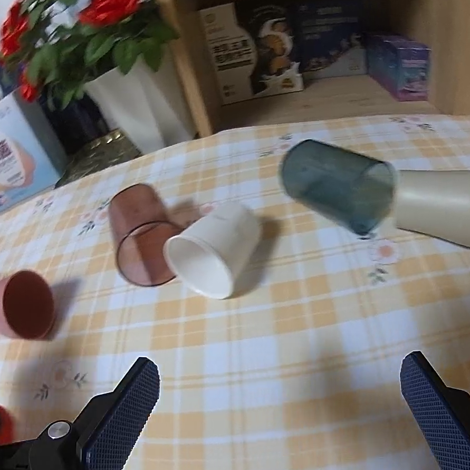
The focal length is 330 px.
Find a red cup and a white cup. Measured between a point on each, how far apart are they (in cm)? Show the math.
Red cup: at (17, 308), depth ≈ 24.5 cm
White cup: at (222, 245), depth ≈ 24.2 cm
Offset across the image ≈ 22.2 cm
Depth offset = 24.5 - 24.2 = 0.3 cm
Total distance = √(offset across the image² + depth offset²) = √(22.2² + 0.3²) = 22.2 cm
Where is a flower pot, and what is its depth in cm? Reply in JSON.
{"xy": [143, 104], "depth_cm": 41.4}
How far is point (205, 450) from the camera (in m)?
0.20
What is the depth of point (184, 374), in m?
0.23
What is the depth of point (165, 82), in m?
0.41
